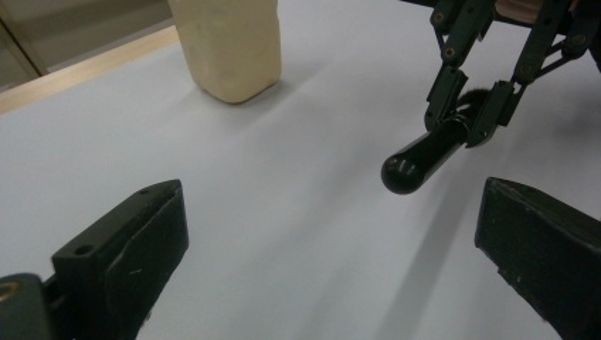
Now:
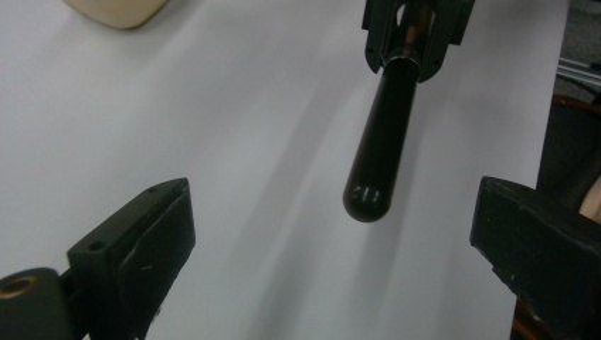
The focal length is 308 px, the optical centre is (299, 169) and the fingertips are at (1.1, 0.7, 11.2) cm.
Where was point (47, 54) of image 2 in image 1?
[169, 114]
